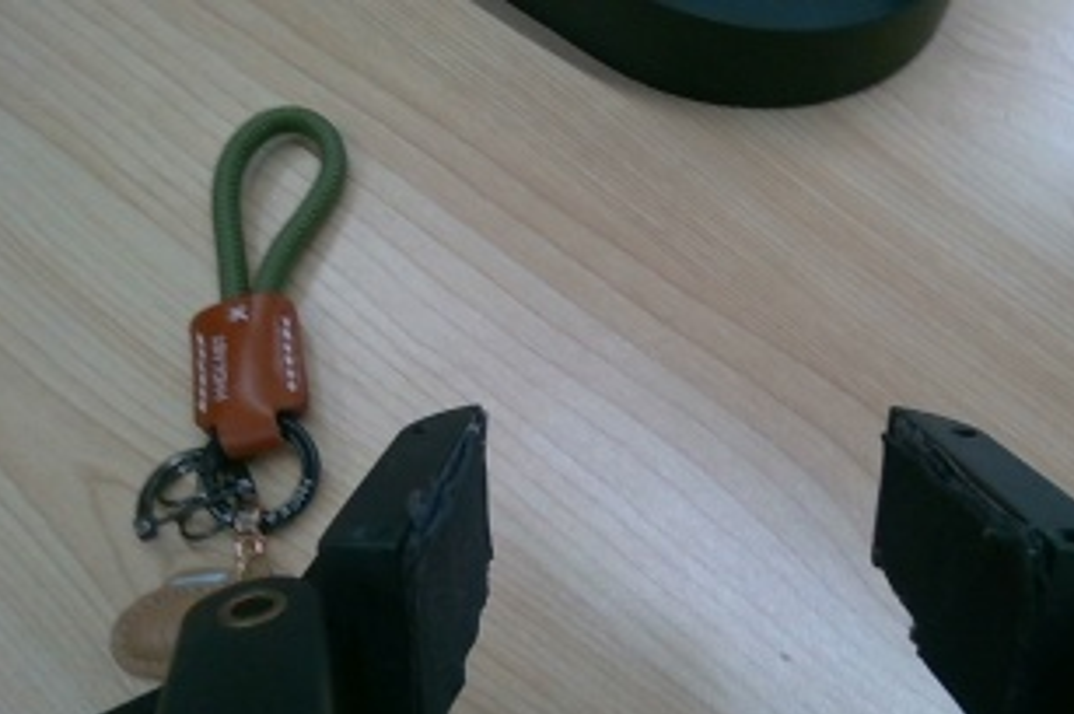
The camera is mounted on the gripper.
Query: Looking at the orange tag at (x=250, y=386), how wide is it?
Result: That'd be about 2.6 centimetres.
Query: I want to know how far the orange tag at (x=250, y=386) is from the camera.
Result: About 17.6 centimetres.
